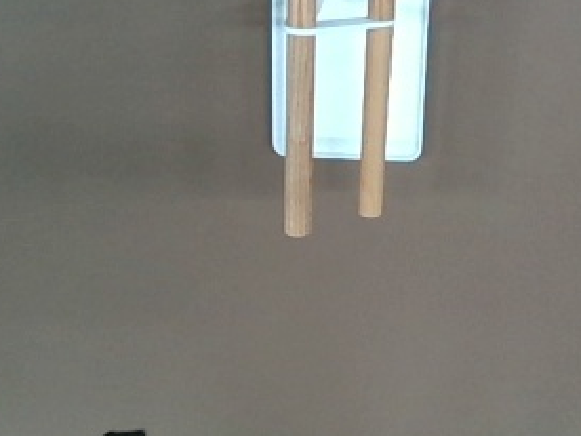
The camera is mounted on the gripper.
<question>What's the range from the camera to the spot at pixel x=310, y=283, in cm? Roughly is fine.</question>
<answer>63 centimeters or so.</answer>
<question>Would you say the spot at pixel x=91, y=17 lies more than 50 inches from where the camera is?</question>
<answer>Nope.</answer>
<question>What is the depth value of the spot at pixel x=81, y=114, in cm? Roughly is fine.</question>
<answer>Roughly 60 centimeters from the viewpoint.</answer>
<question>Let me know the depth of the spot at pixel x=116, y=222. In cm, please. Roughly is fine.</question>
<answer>Maybe 63 centimeters.</answer>
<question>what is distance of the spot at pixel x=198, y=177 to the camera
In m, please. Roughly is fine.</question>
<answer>It's roughly 0.61 meters from the lens.</answer>
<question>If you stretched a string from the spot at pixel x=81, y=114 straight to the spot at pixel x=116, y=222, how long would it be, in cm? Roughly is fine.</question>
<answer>Estimated: 8 centimeters.</answer>
